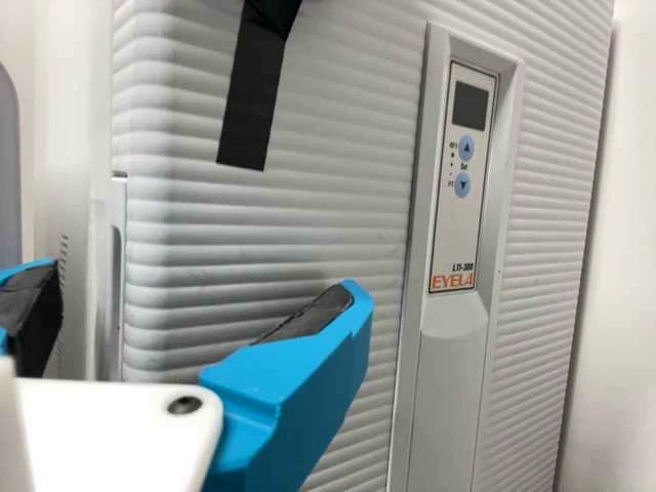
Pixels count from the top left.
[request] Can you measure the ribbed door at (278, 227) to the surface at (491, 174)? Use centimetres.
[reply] Around 9.8 cm
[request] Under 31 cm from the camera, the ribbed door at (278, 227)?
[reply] Yes
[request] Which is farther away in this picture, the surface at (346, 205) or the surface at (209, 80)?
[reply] The surface at (346, 205)
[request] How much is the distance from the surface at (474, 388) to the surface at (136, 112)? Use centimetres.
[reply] Around 16.6 cm
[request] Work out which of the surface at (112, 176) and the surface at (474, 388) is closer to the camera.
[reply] The surface at (112, 176)
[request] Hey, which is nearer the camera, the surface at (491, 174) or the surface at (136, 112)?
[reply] The surface at (136, 112)
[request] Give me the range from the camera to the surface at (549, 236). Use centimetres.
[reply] Around 21.7 cm
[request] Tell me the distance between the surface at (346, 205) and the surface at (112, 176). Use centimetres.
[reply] Around 7.1 cm
